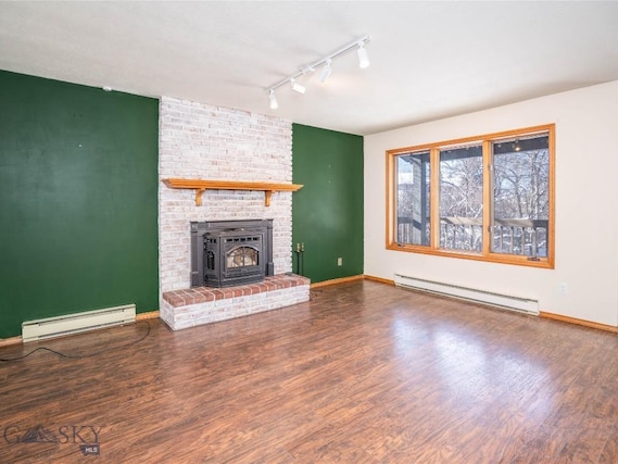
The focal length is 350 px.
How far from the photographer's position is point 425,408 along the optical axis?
88.4 inches

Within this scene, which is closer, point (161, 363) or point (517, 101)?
point (161, 363)

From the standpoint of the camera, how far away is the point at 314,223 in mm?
5703

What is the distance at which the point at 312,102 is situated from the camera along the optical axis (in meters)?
4.33

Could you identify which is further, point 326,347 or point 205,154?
point 205,154

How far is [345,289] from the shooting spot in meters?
5.55

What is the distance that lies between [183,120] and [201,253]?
64.9 inches

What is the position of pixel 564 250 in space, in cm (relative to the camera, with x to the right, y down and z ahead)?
(292, 21, 390)

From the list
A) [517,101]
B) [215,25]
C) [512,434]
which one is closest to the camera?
[512,434]

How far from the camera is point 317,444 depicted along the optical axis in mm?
1920

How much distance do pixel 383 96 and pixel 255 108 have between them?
5.50 feet

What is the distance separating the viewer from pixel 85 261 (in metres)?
3.82

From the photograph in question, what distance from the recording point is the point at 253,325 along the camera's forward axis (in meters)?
3.91

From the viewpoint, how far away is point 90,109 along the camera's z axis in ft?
12.5

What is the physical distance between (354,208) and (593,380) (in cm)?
425

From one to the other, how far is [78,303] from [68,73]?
2.32 m

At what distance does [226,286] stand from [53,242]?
5.97 ft

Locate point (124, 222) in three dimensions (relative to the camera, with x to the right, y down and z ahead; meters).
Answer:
(-2.09, -0.11, 4.03)

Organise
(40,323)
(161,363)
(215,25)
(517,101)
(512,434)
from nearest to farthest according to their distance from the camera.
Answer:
(512,434)
(215,25)
(161,363)
(40,323)
(517,101)

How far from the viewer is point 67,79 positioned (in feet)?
11.8

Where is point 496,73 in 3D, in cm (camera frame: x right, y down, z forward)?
(182, -153, 331)

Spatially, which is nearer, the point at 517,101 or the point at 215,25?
the point at 215,25

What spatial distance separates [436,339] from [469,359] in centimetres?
46
